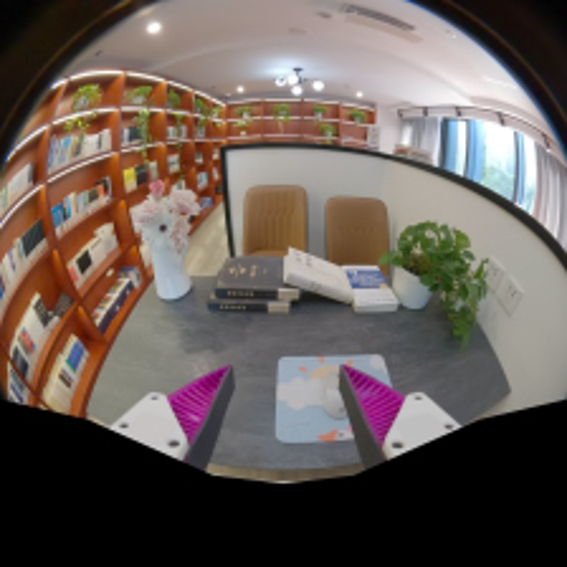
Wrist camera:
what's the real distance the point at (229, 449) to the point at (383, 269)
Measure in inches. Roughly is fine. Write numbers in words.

fifty inches

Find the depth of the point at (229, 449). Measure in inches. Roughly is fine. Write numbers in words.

twelve inches

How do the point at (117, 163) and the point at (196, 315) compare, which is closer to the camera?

the point at (196, 315)

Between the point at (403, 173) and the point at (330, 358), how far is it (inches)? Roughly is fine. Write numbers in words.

forty-six inches

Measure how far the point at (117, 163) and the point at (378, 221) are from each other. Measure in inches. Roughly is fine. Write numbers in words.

eighty inches

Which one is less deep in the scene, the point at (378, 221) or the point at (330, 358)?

the point at (330, 358)

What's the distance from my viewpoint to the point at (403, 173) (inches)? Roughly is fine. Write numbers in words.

forty-two inches

